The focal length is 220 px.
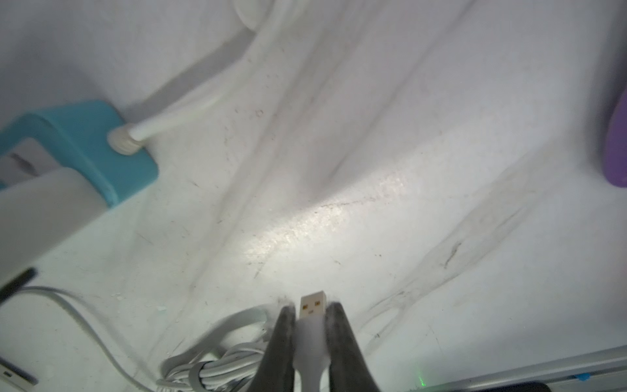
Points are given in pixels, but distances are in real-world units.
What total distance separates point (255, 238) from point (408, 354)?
15.8cm

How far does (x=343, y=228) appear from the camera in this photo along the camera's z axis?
0.453 ft

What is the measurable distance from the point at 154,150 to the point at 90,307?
16.5 cm

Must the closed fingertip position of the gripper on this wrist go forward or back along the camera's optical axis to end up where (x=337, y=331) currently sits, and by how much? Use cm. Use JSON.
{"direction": "back", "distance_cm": 1.9}

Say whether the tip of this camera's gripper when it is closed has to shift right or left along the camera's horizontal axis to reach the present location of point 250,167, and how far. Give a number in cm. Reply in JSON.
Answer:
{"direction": "left", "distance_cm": 3.4}

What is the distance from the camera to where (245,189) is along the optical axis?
131 mm

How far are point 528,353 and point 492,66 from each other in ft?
0.66

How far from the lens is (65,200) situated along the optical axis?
3.73 inches

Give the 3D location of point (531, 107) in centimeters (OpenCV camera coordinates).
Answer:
(10.5, -3.7, 10.4)

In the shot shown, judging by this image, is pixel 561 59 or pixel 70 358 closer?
pixel 561 59

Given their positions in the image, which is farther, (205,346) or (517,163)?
(205,346)

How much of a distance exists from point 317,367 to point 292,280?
0.277ft

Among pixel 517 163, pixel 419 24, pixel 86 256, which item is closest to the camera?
pixel 419 24

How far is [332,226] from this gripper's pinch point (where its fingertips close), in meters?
0.05

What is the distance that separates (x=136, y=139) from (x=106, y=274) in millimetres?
122

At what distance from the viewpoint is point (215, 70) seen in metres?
0.11

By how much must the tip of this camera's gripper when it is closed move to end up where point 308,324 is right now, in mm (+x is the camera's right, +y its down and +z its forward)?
(-1, -2, -9)

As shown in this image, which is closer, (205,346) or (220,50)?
(220,50)

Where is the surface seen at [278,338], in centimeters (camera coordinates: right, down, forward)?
(-1.1, 4.6, 7.4)

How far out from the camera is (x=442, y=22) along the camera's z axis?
0.09 metres

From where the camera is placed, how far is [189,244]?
151 mm

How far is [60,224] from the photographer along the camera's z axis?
9.4 cm

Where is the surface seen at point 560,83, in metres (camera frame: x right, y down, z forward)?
(0.114, -0.046, 0.100)

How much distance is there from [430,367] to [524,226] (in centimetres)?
13.6

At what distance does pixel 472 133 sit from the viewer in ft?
0.36

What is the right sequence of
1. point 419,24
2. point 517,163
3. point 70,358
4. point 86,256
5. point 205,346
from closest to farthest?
point 419,24 → point 517,163 → point 86,256 → point 205,346 → point 70,358

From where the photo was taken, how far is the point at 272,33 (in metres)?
0.10
